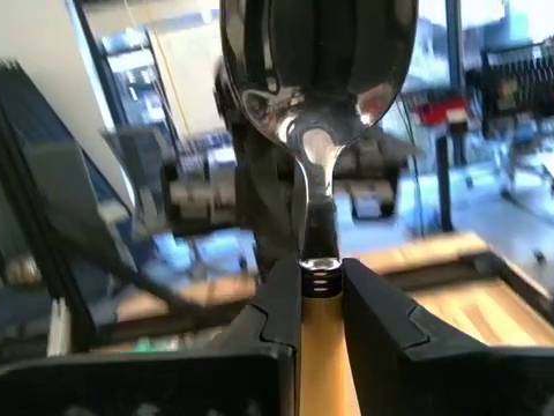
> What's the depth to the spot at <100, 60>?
334.2 centimeters
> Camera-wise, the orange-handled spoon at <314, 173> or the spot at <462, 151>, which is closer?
The orange-handled spoon at <314, 173>
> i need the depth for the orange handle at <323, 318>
9.3 centimeters
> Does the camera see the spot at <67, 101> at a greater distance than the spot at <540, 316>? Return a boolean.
True
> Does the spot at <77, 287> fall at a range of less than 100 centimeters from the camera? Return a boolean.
True
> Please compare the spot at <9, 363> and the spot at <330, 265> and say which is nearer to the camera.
The spot at <330, 265>
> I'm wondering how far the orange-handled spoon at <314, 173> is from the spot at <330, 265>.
2.5 centimeters
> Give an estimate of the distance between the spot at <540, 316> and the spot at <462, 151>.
336.3 centimeters
